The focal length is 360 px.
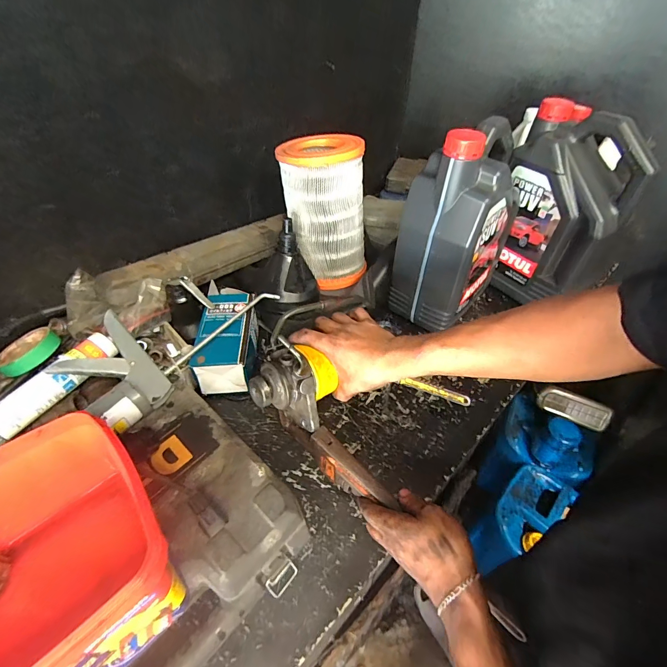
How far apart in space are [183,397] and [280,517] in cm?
21.8

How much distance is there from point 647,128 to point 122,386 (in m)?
1.22

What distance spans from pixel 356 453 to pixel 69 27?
2.361 ft

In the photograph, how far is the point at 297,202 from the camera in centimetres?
66.1

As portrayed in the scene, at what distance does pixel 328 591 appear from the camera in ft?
1.36

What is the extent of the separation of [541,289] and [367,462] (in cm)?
48.9

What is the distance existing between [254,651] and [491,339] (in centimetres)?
41.7

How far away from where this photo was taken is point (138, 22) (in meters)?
0.53

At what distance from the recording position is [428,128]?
3.570 feet

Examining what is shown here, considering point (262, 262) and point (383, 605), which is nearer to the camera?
point (262, 262)

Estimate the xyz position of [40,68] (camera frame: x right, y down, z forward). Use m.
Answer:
(-0.406, -0.367, 0.493)

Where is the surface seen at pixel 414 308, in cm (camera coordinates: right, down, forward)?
(15.5, -4.9, 68.5)

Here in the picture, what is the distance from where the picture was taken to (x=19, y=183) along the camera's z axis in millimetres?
537

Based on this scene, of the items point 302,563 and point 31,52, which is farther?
point 31,52

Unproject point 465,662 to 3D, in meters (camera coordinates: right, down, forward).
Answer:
(0.104, 0.261, 0.283)

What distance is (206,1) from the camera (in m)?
0.57

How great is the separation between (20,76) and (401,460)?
751 mm

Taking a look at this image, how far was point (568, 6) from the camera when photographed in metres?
0.79

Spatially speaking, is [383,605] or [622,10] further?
[383,605]

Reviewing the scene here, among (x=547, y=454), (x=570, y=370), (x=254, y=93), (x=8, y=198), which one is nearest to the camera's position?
(x=570, y=370)

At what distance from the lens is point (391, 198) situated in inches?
39.98

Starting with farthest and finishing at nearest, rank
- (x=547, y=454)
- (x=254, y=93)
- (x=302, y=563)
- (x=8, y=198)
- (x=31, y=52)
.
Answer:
(x=547, y=454) > (x=254, y=93) > (x=8, y=198) > (x=31, y=52) > (x=302, y=563)

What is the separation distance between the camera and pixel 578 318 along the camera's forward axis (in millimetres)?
340
